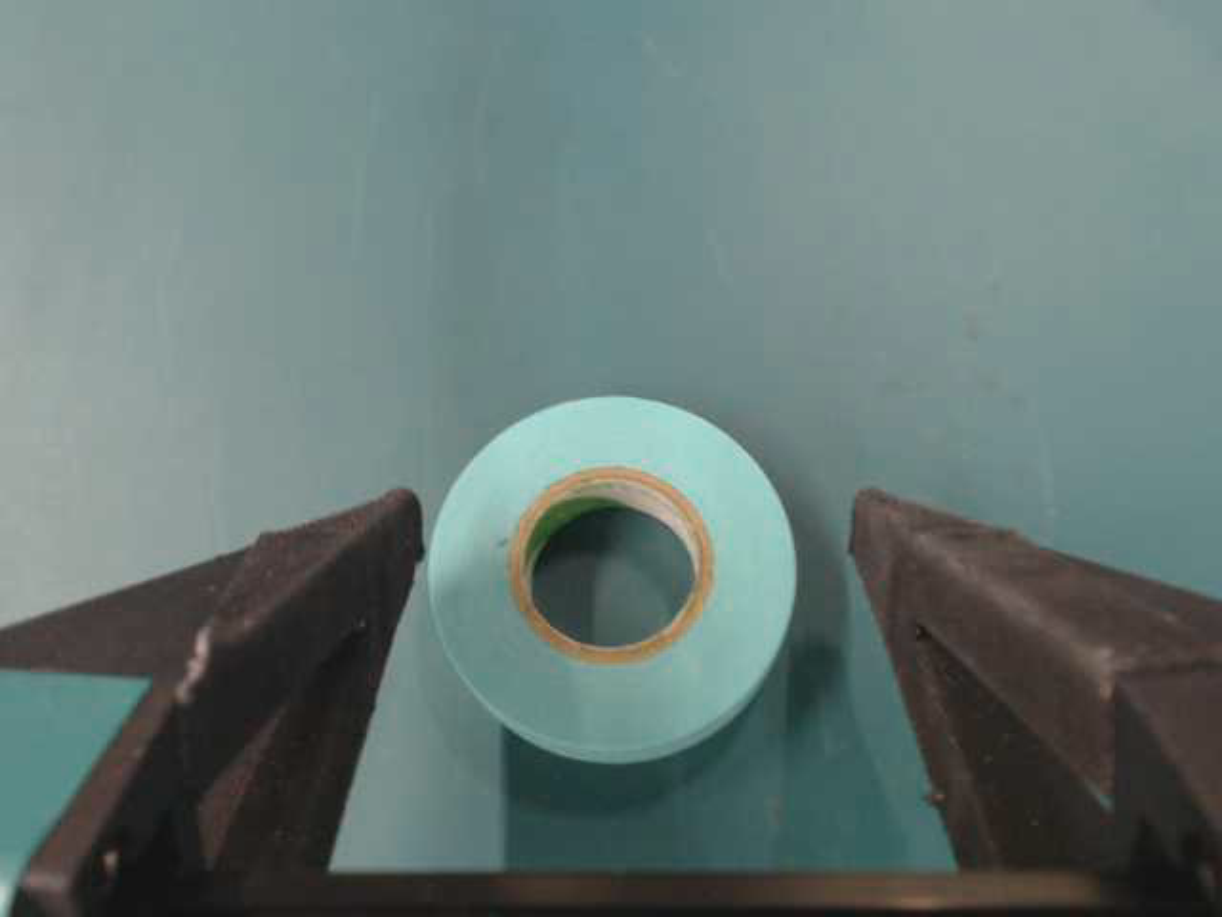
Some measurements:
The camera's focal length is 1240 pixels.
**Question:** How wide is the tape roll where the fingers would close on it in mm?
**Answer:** 54

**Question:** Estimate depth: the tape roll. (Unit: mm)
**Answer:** 172

